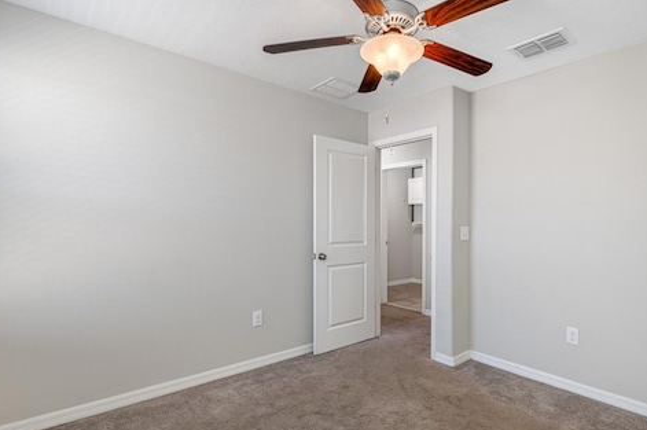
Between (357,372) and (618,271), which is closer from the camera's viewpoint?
(618,271)

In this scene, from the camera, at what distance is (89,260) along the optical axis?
2.57 metres

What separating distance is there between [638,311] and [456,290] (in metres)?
1.30

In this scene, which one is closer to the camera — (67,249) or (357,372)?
(67,249)

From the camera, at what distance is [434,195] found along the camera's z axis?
3.35 meters

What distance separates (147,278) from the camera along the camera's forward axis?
9.12 feet

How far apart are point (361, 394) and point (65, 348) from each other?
76.7 inches

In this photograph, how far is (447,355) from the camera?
126 inches

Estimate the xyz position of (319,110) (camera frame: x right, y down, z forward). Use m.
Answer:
(-0.02, -1.02, 3.73)

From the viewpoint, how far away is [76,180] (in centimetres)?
254

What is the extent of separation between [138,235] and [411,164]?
153 inches

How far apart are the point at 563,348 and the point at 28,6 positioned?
421 cm

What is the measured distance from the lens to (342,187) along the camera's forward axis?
148 inches

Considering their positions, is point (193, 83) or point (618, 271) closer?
point (618, 271)

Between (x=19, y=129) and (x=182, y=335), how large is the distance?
165 centimetres

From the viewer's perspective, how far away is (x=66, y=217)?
2504 mm

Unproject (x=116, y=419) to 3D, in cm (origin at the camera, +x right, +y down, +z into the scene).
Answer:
(-129, 130, 248)

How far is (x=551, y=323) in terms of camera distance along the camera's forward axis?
9.09 ft

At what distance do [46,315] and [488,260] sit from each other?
3251mm

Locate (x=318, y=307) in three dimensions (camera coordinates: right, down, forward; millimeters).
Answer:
(-34, 869, 3527)

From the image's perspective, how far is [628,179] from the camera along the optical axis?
2388mm
